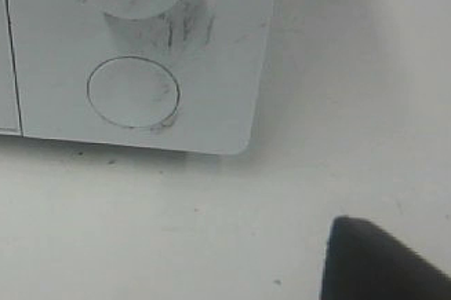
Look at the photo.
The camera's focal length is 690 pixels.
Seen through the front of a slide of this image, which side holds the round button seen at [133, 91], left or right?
Left
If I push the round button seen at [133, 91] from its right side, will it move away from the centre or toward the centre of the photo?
Away from the centre
